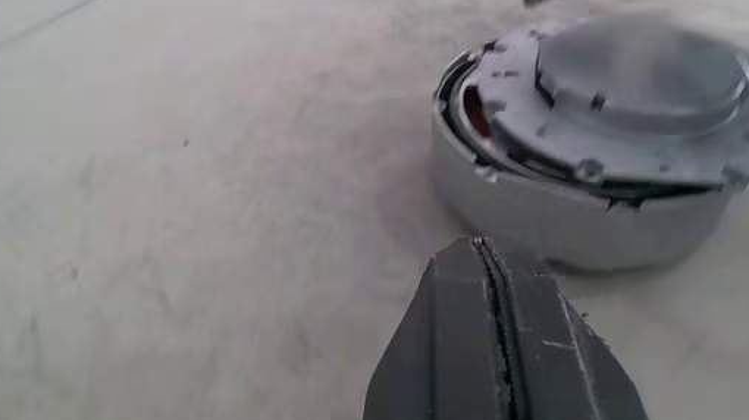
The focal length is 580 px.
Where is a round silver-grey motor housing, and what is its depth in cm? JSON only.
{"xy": [595, 143], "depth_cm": 14.8}
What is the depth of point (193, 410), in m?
0.125
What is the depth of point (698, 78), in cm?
15.9
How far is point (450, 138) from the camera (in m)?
0.159
